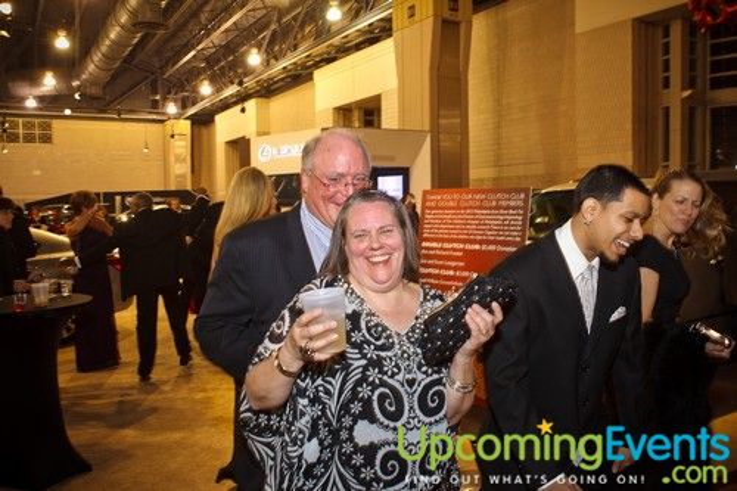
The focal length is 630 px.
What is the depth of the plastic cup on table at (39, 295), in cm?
374.2
